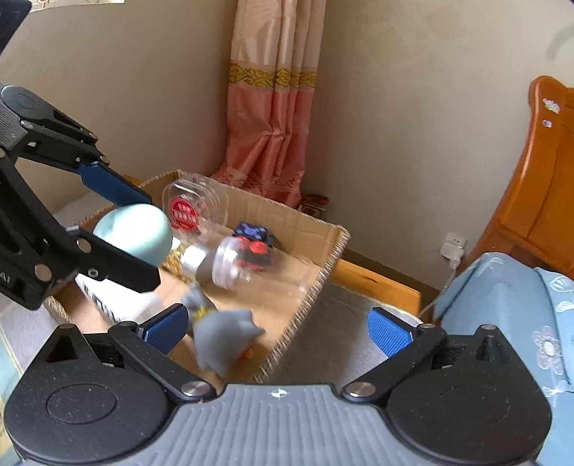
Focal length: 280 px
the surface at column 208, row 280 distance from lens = 279 mm.
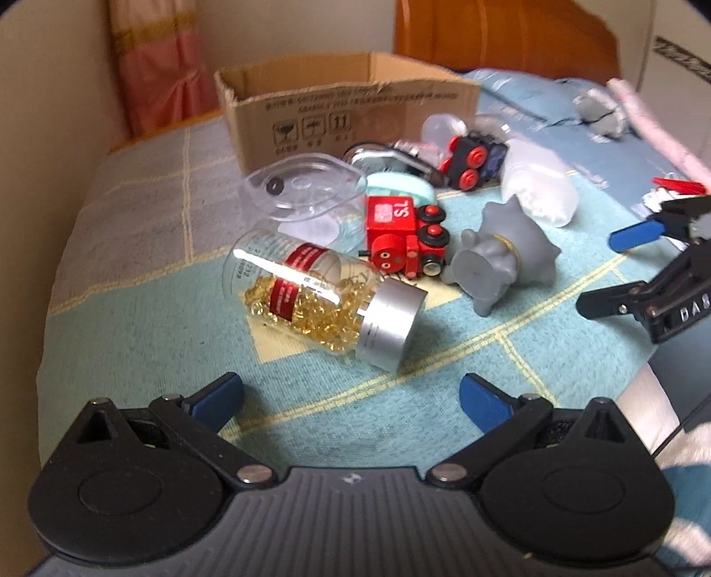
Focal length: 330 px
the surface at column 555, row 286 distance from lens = 196 mm.
